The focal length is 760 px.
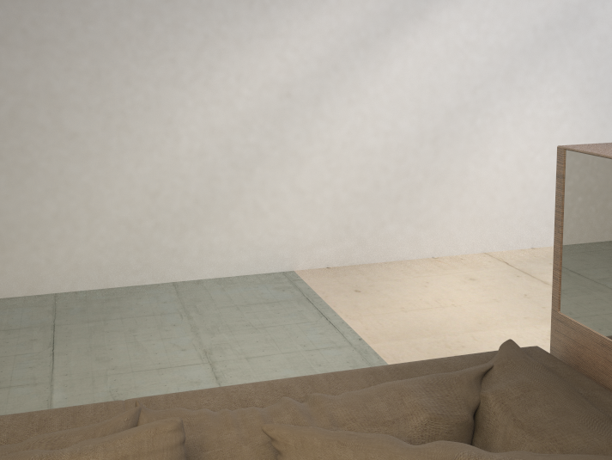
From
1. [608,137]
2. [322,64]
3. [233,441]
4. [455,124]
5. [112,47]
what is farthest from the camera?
[608,137]

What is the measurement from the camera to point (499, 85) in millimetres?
4254

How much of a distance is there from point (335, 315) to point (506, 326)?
737 mm

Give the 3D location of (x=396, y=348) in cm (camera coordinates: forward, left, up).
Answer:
(311, -36, -47)

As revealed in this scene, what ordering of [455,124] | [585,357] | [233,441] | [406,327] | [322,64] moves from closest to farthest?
[233,441] → [585,357] → [406,327] → [322,64] → [455,124]

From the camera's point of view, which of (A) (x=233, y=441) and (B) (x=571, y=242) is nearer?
(A) (x=233, y=441)

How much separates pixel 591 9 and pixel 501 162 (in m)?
1.01

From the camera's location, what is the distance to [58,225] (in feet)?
12.1

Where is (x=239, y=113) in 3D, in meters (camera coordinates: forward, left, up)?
(3.85, 0.34, 0.60)

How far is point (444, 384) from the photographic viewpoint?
1.29 meters

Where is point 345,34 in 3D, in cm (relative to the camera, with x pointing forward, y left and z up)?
(392, -21, 102)

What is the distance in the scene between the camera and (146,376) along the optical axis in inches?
113

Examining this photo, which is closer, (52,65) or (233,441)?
(233,441)

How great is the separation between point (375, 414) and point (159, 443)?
346 millimetres

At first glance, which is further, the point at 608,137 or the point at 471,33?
the point at 608,137

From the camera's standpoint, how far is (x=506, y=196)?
4.43 m

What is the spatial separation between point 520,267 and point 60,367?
2.45m

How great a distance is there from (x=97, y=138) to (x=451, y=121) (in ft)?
6.31

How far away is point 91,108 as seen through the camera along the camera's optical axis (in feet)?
11.9

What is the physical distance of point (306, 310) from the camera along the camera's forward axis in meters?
3.53

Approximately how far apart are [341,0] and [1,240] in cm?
209

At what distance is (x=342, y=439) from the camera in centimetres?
106

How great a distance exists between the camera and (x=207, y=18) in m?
3.68
